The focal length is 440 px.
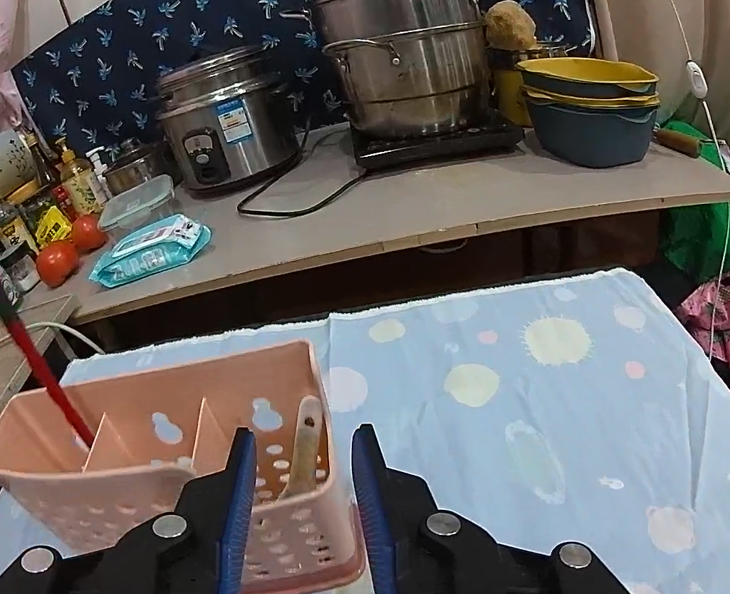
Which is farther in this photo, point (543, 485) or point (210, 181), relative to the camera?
point (210, 181)

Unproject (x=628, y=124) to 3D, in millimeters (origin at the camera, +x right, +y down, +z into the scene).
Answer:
(392, -255, 527)

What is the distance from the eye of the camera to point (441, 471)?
11.10 inches

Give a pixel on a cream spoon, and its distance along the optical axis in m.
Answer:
[303, 446], 0.210 m

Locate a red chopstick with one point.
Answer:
(29, 346)

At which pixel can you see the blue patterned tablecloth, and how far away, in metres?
[549,424], 0.296 metres

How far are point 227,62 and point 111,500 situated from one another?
74.4 cm

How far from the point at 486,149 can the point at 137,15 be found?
84.6 centimetres

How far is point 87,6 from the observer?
82.5 cm

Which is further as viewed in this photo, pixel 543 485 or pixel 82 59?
pixel 82 59

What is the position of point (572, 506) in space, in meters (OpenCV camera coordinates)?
(0.138, 0.129, 0.239)

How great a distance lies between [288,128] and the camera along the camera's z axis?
31.61 inches

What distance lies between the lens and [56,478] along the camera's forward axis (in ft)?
0.478

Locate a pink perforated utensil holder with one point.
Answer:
(129,460)

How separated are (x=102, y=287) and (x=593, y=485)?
68.1 centimetres

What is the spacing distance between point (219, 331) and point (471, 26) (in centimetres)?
61.3

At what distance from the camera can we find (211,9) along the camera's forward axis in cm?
81.2

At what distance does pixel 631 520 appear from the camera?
0.219m

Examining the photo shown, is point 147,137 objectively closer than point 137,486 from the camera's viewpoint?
No

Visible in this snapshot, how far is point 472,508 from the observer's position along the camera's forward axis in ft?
0.832

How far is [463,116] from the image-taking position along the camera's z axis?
2.204ft
